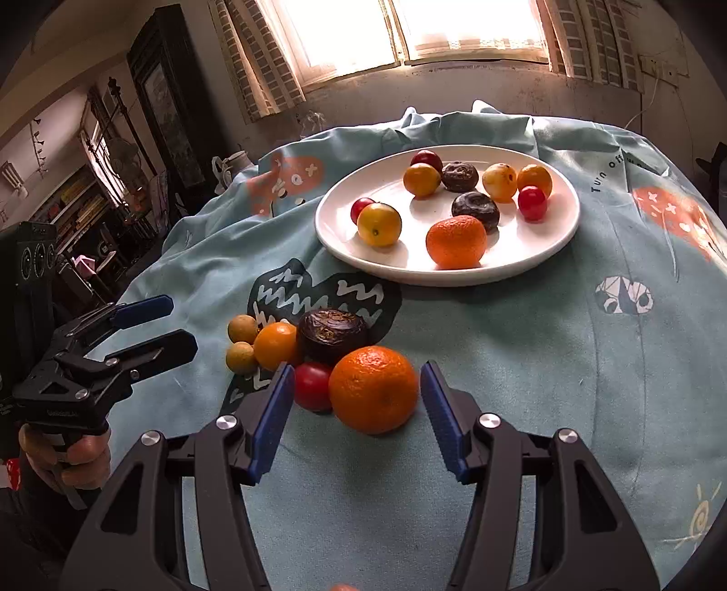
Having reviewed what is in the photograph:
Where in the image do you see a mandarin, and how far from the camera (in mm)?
(455, 241), 177 mm

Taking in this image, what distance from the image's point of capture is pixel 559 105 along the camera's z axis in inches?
24.27

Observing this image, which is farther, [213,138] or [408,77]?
[213,138]

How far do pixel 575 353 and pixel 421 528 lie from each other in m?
0.128

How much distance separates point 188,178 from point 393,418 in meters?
1.920

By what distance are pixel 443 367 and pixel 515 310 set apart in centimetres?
6.2

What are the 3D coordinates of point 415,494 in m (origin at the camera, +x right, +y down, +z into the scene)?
(0.028, 0.099, 0.112)

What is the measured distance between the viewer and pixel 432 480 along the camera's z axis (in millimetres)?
115

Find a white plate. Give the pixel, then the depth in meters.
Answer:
(346, 236), 0.257 meters

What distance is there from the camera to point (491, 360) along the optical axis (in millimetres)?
141

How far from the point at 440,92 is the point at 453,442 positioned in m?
1.123

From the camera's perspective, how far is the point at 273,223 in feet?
1.080

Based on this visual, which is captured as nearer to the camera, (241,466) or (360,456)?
(241,466)

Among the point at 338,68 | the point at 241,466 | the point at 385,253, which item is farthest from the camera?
the point at 338,68

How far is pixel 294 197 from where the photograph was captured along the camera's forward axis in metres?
0.378

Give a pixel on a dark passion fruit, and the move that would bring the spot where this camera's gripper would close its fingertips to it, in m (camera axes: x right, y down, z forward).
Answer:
[333, 333], offset (-0.016, -0.015, 0.033)

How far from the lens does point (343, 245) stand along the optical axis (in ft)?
0.784

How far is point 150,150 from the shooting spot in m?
1.398

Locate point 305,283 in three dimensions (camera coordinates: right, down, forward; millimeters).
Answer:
(-48, -11, 239)

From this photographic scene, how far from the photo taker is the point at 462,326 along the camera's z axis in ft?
0.541

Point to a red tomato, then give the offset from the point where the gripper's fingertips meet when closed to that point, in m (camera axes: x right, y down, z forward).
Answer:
(312, 386), offset (-0.028, 0.014, 0.022)
